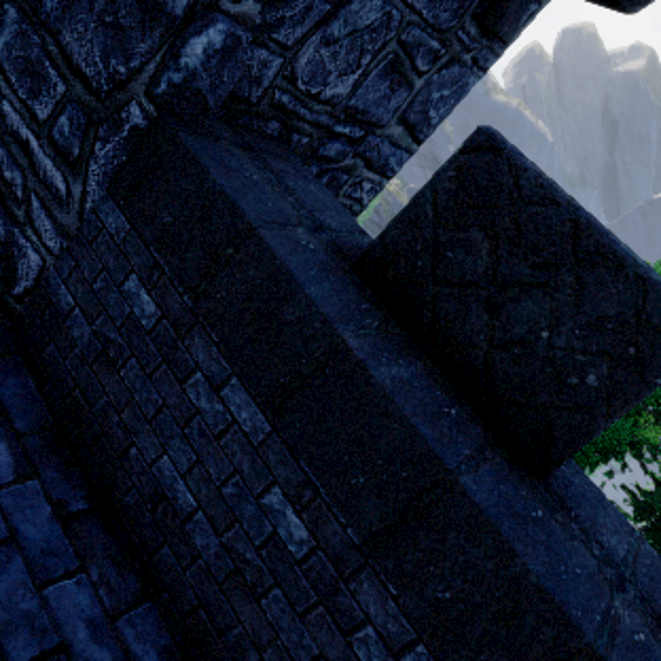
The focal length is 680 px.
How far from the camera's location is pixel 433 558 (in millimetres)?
2785

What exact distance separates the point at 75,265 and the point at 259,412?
1455mm

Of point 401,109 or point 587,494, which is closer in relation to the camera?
point 587,494

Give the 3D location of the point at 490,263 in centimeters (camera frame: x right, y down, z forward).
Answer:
(74, -33, 323)

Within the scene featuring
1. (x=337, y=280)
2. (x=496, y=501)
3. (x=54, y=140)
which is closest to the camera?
(x=496, y=501)

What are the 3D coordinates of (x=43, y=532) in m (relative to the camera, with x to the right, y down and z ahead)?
(-1.39, 0.95, 3.30)

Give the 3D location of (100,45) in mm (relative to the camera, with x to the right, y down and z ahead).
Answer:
(-1276, -1584, 3501)

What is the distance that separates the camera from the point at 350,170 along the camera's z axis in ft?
18.2

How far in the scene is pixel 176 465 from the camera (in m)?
3.42

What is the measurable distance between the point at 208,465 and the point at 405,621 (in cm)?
110

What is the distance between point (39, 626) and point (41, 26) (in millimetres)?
3188

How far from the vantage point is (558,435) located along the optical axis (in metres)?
3.14

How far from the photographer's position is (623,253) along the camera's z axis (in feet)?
9.72

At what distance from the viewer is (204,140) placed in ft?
11.3

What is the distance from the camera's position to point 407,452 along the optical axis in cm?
281

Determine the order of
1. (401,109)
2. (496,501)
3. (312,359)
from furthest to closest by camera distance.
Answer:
(401,109)
(312,359)
(496,501)

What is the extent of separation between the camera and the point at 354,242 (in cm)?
392

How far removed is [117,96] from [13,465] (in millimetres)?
1990

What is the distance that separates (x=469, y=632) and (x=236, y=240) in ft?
6.11

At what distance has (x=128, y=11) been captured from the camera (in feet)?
11.1

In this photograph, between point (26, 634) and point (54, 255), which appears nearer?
point (26, 634)

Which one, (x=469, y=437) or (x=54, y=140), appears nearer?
(x=469, y=437)

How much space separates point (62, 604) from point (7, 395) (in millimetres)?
1170
